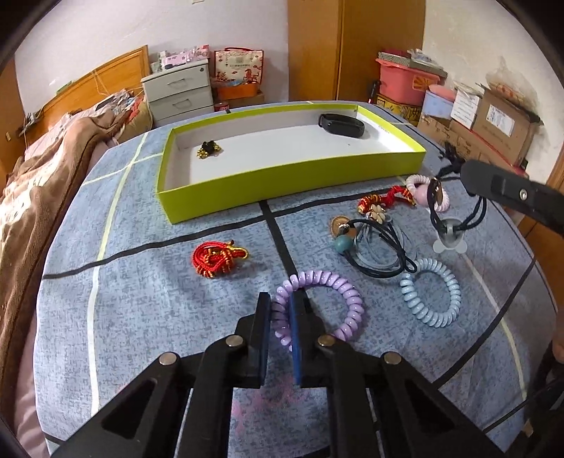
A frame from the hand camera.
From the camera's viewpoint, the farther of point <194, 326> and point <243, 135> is point <243, 135>.
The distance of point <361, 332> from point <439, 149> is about 339 millimetres.
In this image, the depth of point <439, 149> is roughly 263 millimetres.
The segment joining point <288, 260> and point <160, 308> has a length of 92 millimetres.
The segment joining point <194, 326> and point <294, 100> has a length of 1758 millimetres.
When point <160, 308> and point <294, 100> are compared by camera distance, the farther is point <294, 100>.
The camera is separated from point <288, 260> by 144 millimetres.
